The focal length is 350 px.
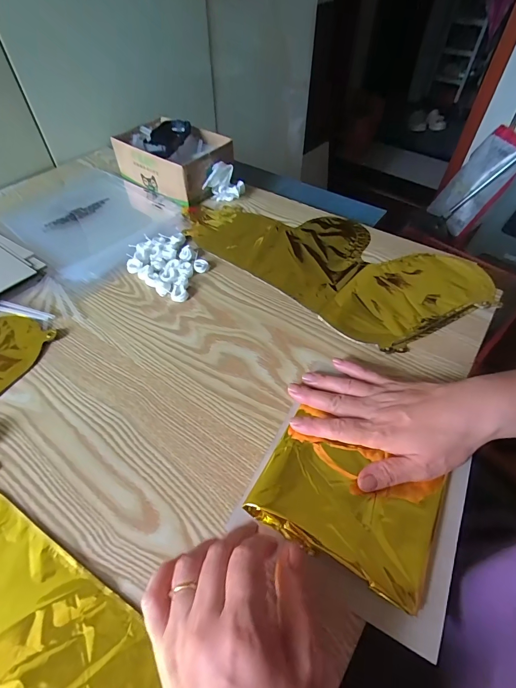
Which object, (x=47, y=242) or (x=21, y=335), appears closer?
(x=21, y=335)

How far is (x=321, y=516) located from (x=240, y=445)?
0.093 metres

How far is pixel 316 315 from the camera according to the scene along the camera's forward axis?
0.431 m

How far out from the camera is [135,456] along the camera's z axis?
320 millimetres

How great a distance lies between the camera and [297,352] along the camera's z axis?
0.397 metres

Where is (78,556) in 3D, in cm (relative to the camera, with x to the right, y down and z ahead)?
(-14.0, 16.5, 26.9)

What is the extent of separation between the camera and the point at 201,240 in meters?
0.529

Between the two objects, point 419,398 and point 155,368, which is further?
point 155,368

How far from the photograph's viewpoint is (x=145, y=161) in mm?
588

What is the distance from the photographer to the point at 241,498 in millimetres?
295

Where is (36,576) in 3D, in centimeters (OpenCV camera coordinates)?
(-16.6, 17.4, 25.9)

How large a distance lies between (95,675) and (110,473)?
0.438ft

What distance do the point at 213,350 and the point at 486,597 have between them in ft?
1.031

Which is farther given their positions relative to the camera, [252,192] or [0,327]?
[252,192]

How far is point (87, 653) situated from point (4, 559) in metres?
0.098

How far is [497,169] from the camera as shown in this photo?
6.128ft

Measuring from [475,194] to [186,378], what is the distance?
2107mm

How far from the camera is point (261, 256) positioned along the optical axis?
19.74 inches

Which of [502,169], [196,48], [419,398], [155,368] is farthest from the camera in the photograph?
[502,169]

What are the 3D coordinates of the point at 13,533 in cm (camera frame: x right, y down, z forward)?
(-19.7, 15.3, 28.0)

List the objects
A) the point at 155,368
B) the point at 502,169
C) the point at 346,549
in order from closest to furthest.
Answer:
the point at 346,549, the point at 155,368, the point at 502,169

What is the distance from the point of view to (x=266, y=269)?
1.572 ft

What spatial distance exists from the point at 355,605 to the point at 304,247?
0.427 m
